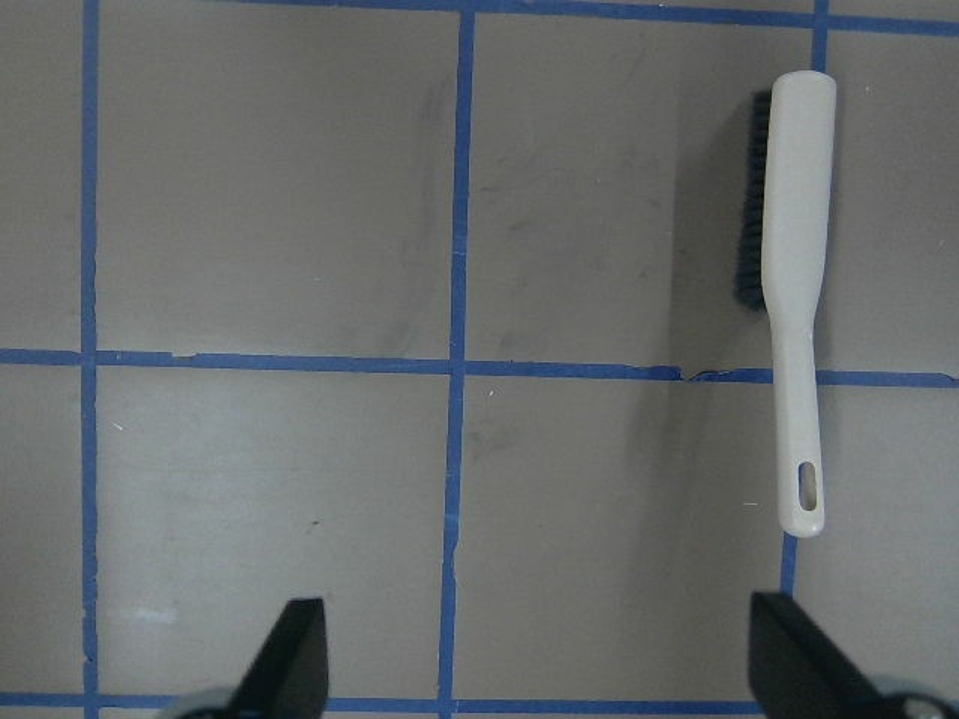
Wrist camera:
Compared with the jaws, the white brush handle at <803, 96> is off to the right.
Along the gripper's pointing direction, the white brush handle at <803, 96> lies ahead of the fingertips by 27.3 centimeters.
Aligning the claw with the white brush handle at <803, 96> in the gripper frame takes 18.0 centimeters right and 19.2 centimeters up.
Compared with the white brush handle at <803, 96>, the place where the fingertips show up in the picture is lower.
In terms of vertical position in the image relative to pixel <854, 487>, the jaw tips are further down.
